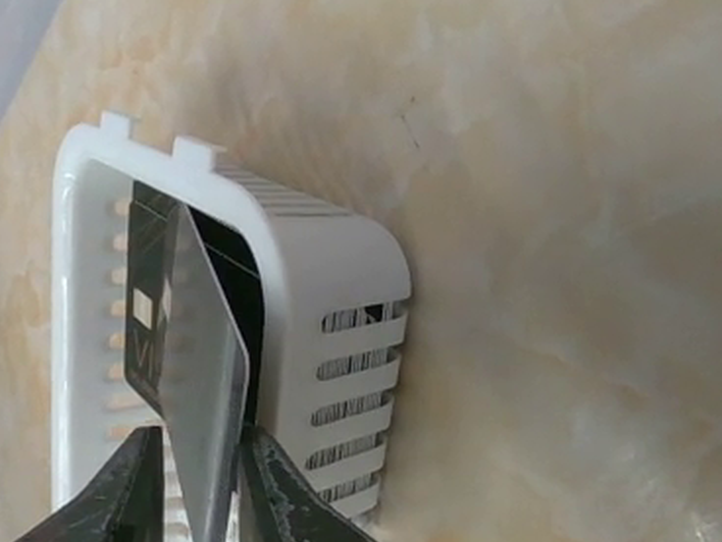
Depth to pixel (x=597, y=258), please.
14.4 cm
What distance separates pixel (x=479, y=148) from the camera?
16.0 cm
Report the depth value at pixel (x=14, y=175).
36.3 cm
